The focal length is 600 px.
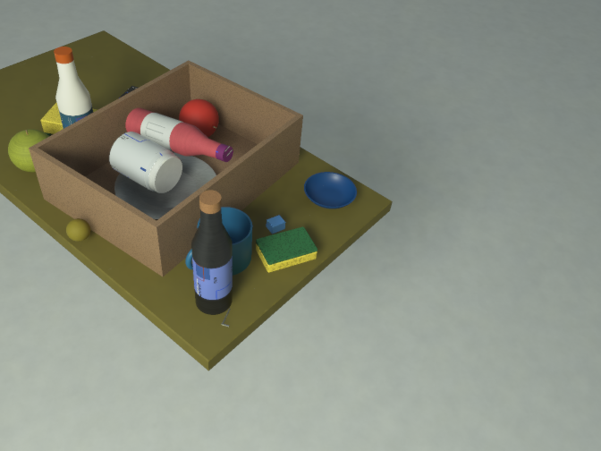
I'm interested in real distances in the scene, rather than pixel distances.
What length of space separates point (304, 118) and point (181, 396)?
5.026ft

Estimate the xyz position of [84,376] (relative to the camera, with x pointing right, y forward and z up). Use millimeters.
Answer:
(-659, 1833, -460)

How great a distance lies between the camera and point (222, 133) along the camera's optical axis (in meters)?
1.301

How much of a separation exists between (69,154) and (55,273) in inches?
44.17

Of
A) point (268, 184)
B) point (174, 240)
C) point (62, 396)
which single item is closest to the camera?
point (174, 240)

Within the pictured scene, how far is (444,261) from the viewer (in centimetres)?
228.9

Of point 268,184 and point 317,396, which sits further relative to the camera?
point 317,396

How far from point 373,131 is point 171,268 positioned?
1.979 m

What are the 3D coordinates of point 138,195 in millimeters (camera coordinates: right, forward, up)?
(-308, 1137, 57)

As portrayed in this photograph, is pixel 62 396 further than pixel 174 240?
Yes

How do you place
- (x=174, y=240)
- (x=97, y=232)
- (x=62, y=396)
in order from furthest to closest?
(x=62, y=396) → (x=97, y=232) → (x=174, y=240)

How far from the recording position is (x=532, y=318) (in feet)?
6.987

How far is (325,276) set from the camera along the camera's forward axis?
2.187 m

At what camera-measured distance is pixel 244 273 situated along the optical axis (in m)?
1.034

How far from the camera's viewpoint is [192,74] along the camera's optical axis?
4.206ft

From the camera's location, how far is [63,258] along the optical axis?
215.1 cm

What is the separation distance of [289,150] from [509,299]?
4.379 ft

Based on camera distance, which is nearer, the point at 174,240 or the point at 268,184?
the point at 174,240

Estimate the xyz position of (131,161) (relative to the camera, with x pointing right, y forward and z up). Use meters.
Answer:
(-0.306, 1.090, 0.116)

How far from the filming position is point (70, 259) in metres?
2.147

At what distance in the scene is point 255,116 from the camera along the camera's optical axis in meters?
1.241

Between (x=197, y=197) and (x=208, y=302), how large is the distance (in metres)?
0.174

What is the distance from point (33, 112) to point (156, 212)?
43.5 cm
